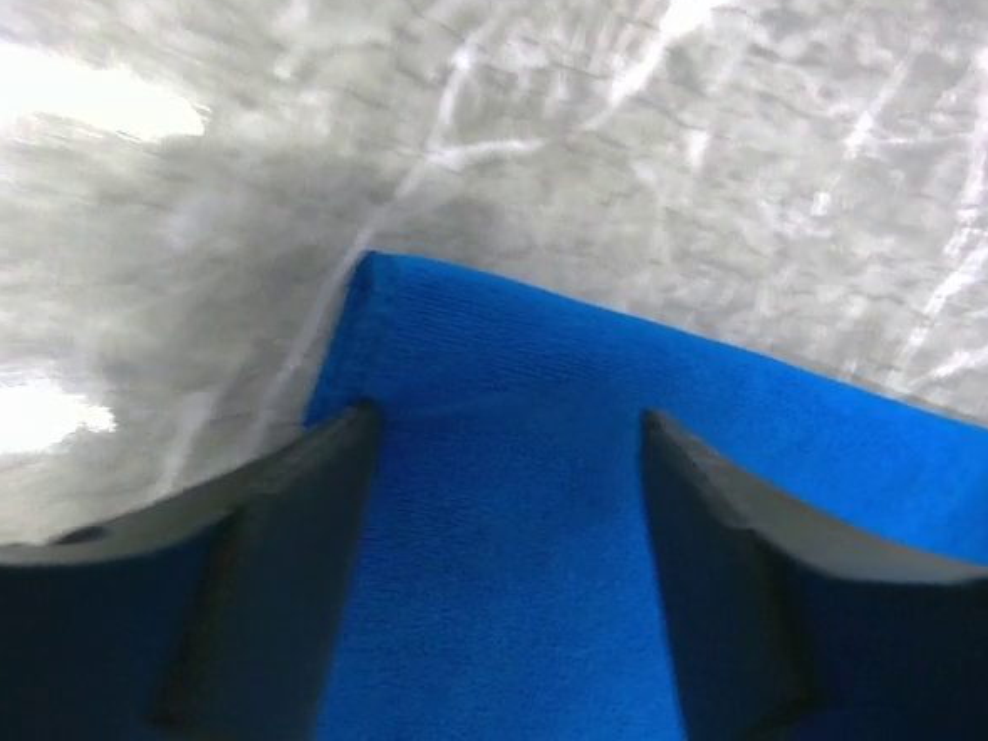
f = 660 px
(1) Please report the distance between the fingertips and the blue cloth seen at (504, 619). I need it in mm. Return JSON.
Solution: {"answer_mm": 63}
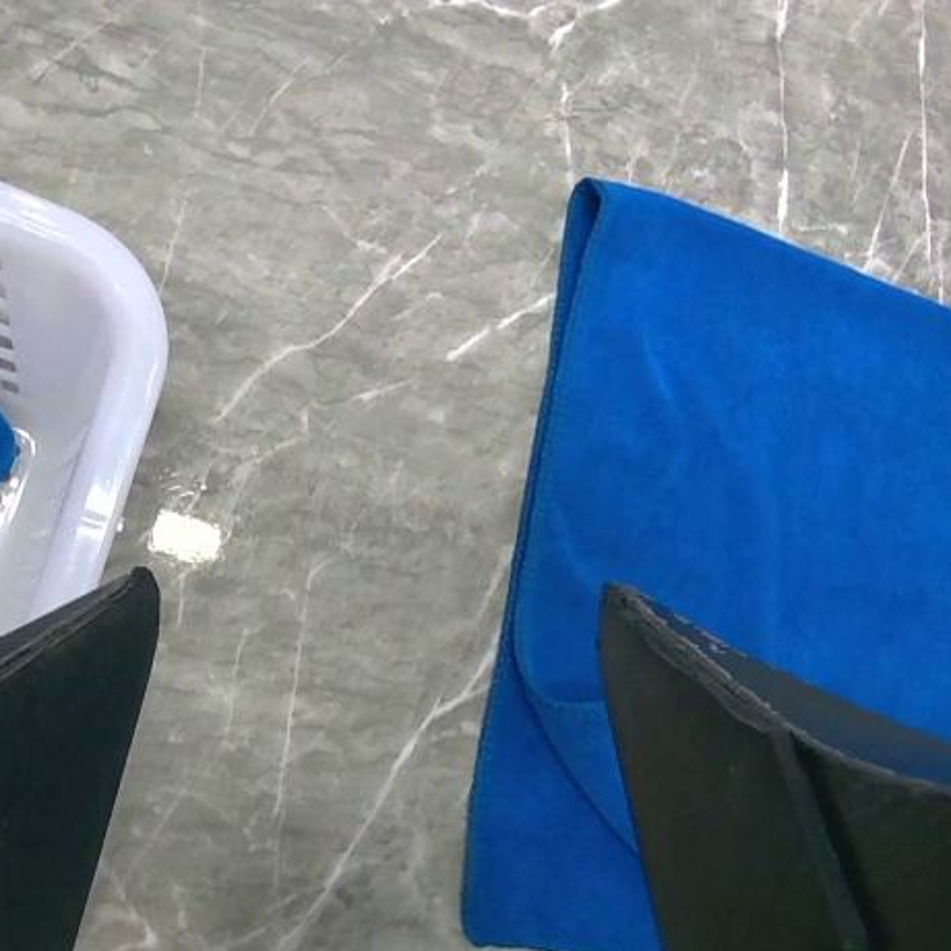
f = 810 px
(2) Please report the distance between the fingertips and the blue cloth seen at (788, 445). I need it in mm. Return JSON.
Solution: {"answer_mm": 310}
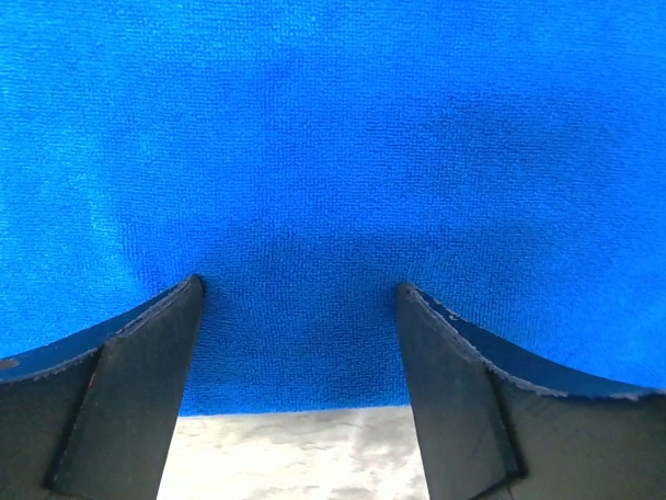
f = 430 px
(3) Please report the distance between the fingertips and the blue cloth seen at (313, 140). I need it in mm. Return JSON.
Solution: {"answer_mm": 51}
